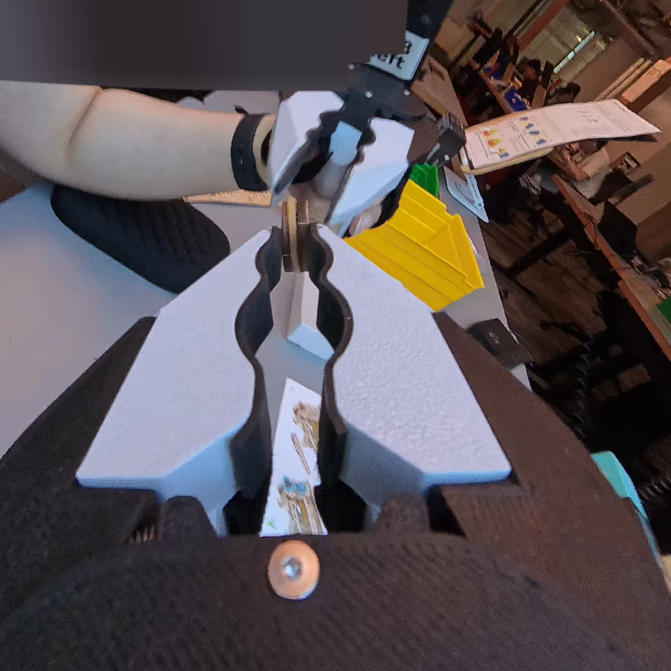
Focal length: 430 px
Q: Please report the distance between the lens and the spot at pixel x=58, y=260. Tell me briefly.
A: Approximately 36.9 cm.
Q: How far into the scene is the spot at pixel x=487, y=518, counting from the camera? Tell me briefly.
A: Close to 6.6 cm.
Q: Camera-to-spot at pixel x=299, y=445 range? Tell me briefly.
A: Close to 43.1 cm.
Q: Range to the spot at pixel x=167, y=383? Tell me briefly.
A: Around 7.9 cm.
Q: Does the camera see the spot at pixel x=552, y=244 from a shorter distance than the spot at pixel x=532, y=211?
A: Yep
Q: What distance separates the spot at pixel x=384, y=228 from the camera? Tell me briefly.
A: Looks like 60.0 cm.
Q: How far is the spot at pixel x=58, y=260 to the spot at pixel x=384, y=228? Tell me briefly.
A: About 40.4 cm, straight-line.
